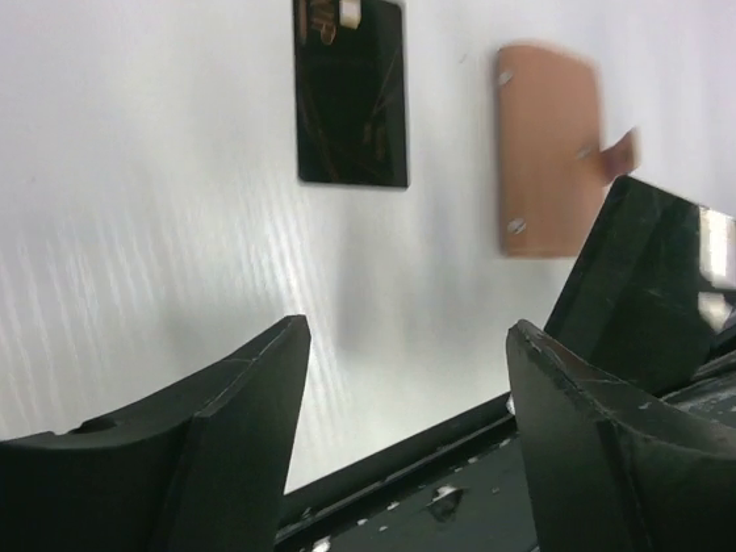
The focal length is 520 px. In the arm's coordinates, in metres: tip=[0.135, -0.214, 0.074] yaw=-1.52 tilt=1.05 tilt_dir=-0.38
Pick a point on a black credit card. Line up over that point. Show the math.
Black credit card: at (348, 29)
Where the gripper would land: (307, 320)
Offset right in the image ≈ 0.016 m
Offset up in the image ≈ 0.121 m
Image right, in the arm's axes = (cos(yaw), sin(yaw)) = (cos(-1.52), sin(-1.52)) = (0.051, -0.999)
Image up, in the arm's axes = (-sin(yaw), cos(yaw)) = (0.999, 0.051)
Move = offset right × image right + offset up × image up = 0.016 × (0.051, -0.999) + 0.121 × (0.999, 0.051) = (0.122, -0.010) m
New position = tip + move = (0.135, -0.214) + (0.122, -0.010) = (0.257, -0.224) m
Length of the move = √(0.122² + (-0.010)²) = 0.122 m
Lined up before moving (within 0.02 m)? 0.122 ≥ 0.02, so no
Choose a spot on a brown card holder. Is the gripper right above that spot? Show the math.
Brown card holder: at (559, 172)
Where the gripper would land: (307, 320)
Offset right in the image ≈ 0.131 m
Offset up in the image ≈ 0.071 m
Image right, in the arm's axes = (cos(yaw), sin(yaw)) = (cos(-1.52), sin(-1.52)) = (0.051, -0.999)
Image up, in the arm's axes = (-sin(yaw), cos(yaw)) = (0.999, 0.051)
Move = offset right × image right + offset up × image up = 0.131 × (0.051, -0.999) + 0.071 × (0.999, 0.051) = (0.078, -0.127) m
New position = tip + move = (0.135, -0.214) + (0.078, -0.127) = (0.213, -0.341) m
Length of the move = √(0.078² + (-0.127)²) = 0.149 m
Lined up (within 0.02 m)? 0.149 ≥ 0.02, so no
